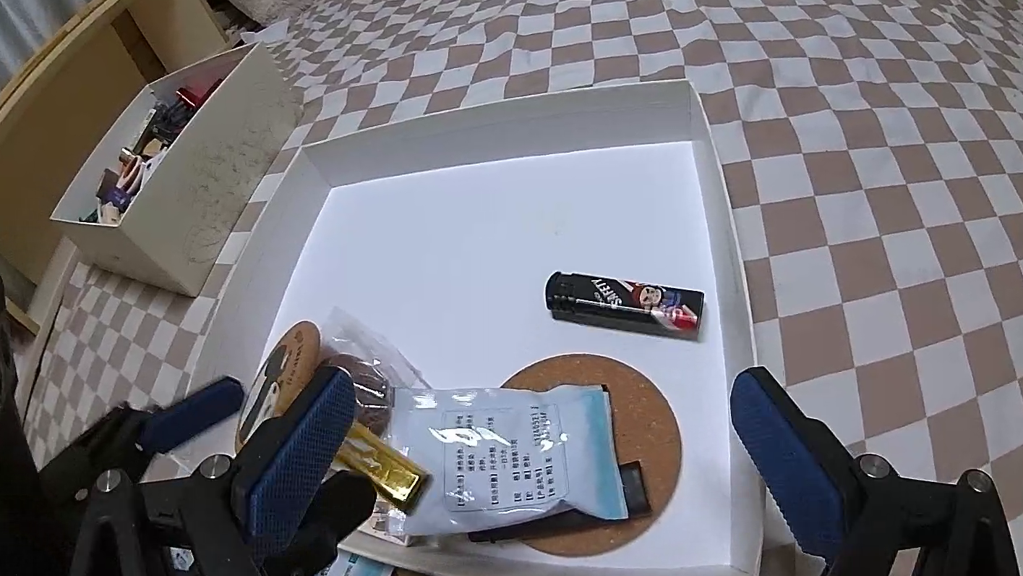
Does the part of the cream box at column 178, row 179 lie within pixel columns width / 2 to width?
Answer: no
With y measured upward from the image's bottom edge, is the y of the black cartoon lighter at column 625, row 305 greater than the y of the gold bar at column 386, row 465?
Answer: yes
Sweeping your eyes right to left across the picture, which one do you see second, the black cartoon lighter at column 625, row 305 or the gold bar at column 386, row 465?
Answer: the gold bar
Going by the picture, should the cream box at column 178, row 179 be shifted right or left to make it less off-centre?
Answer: right
